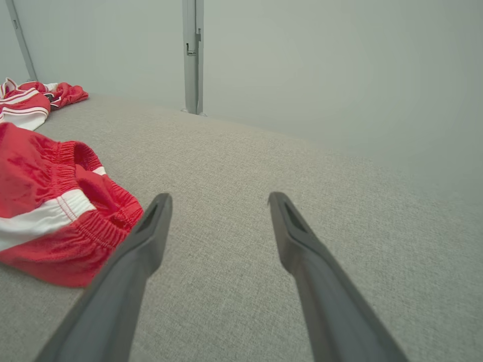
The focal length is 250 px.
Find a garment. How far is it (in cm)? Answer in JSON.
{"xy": [38, 211], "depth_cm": 17.2}
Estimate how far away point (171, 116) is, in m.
0.47
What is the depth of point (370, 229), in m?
0.23
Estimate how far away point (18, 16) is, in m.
1.03
